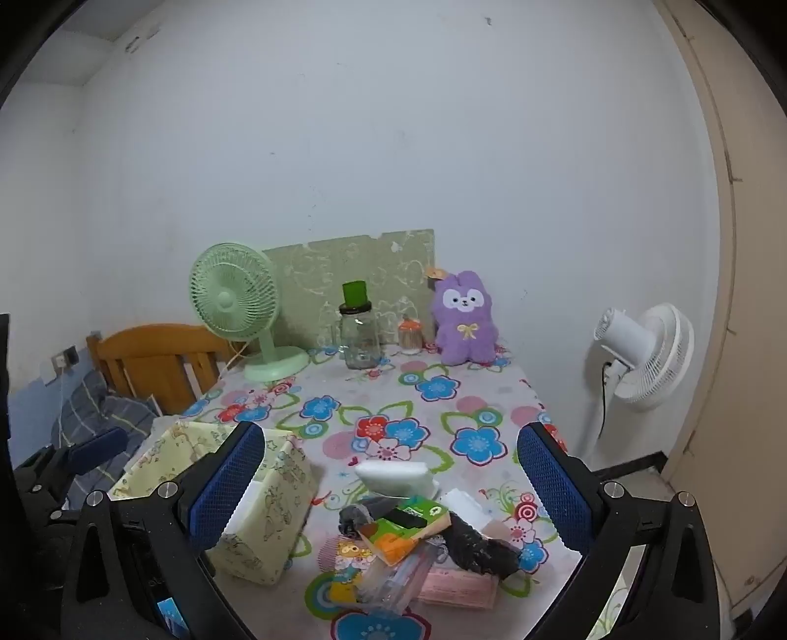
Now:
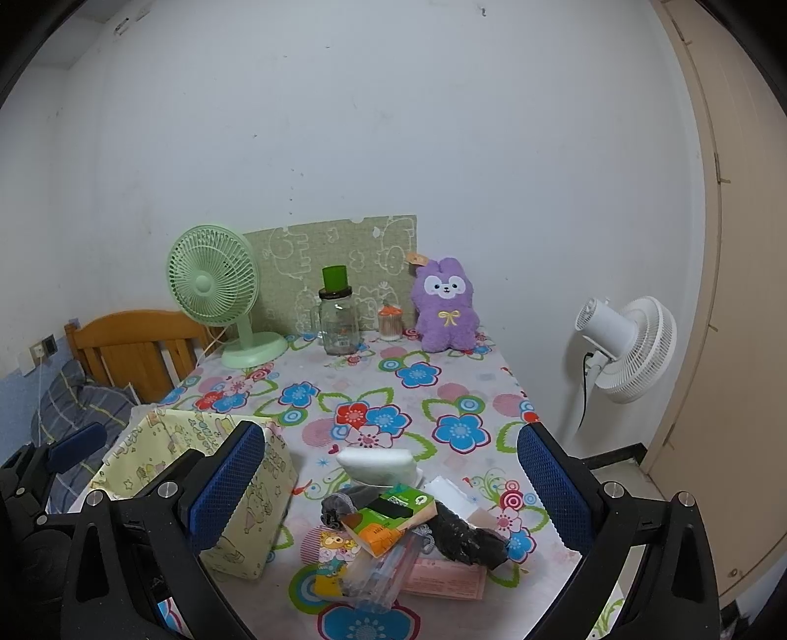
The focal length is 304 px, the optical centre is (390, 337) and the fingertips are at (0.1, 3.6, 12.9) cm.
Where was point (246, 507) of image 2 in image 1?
[265, 515]
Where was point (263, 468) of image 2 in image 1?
[284, 479]
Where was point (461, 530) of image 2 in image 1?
[474, 540]
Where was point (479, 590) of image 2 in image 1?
[490, 599]
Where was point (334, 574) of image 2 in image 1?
[349, 581]
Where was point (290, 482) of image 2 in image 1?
[310, 493]
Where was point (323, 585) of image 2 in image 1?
[338, 591]
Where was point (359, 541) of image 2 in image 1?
[375, 550]
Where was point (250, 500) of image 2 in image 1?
[270, 509]
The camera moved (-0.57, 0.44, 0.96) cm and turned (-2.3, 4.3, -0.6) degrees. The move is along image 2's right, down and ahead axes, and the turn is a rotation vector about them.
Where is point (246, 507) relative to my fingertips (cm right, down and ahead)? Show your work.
Match in image 1: (265, 515)
Lens distortion: too large to triangulate
Estimated depth ≈ 20.9 cm
Right of the camera ≈ -12.4 cm
Down from the camera ≈ 14.5 cm
Offset = (right, down, depth) - fingertips = (-12.4, 14.5, 20.9) - (0.1, 3.6, 12.9) = (-12.5, 10.9, 8.0) cm
Would closing now pinch that exact spot? no
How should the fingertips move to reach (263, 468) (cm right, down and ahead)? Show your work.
Match in image 1: (284, 479)
Lens distortion: too large to triangulate
Estimated depth ≈ 25.6 cm
Right of the camera ≈ -12.3 cm
Down from the camera ≈ 12.7 cm
Offset = (right, down, depth) - fingertips = (-12.3, 12.7, 25.6) - (0.1, 3.6, 12.9) = (-12.4, 9.1, 12.7) cm
Would closing now pinch that exact spot? no
